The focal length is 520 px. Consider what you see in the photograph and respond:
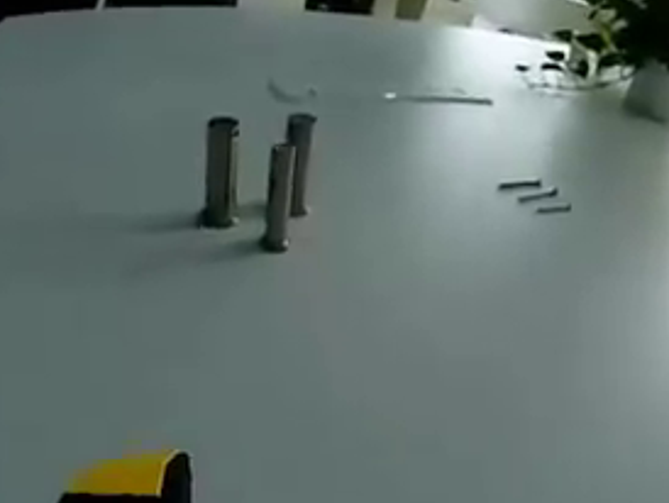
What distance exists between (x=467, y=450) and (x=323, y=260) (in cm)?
14.4

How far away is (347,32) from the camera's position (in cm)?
90.3

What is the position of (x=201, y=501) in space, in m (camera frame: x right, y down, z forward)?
(-0.054, 0.090, 0.171)

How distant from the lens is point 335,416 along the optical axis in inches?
8.36

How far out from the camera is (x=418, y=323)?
0.268 m

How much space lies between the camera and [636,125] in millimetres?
710

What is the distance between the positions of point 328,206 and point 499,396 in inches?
7.24

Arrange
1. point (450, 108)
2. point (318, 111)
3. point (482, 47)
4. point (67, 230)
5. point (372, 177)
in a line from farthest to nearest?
point (482, 47)
point (450, 108)
point (318, 111)
point (372, 177)
point (67, 230)

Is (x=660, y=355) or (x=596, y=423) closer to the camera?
(x=596, y=423)

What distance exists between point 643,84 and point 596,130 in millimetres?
273

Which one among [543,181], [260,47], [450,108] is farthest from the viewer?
[260,47]

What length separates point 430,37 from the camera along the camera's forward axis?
3.251 ft

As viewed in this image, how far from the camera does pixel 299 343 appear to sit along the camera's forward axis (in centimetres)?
24.6

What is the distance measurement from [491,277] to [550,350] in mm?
67

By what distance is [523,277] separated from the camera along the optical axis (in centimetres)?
31.4

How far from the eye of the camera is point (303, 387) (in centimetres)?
22.4

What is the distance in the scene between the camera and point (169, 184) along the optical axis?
0.355 m

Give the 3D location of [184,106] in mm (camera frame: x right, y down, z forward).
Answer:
(-153, -138, 483)

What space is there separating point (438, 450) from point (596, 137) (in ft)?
1.829

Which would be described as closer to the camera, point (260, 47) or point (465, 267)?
point (465, 267)

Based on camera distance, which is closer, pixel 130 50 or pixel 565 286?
pixel 565 286

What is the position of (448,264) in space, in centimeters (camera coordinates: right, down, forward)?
(7.1, 0.8, 31.7)

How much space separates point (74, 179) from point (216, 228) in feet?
0.420
